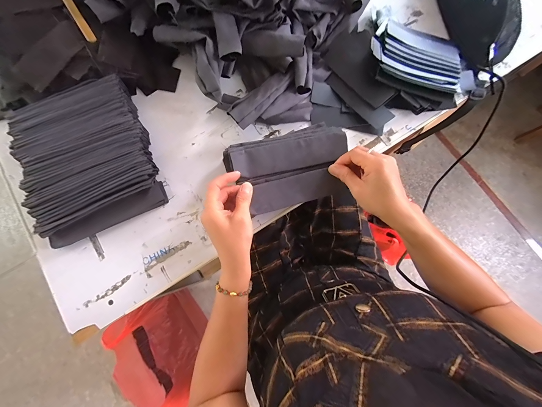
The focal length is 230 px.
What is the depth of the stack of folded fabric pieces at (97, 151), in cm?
39.6
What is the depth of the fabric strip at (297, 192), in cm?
37.5
